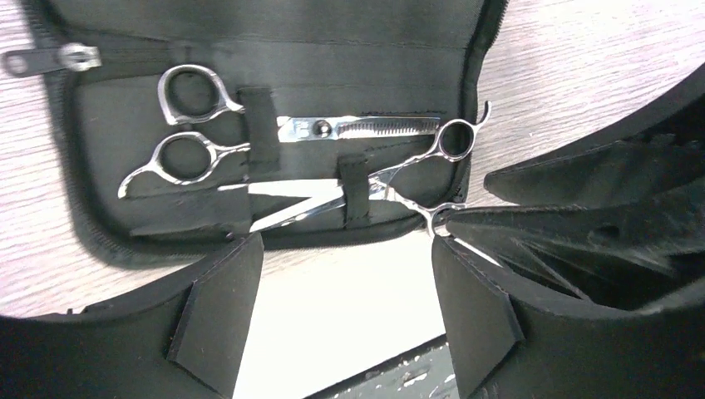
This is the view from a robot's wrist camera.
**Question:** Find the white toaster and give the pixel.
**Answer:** This image doesn't seem to have a white toaster in it.

**Question:** Where in the image do you see the case, and how far from the camera (in centimeters)?
**Answer:** (274, 41), 17.8 centimetres

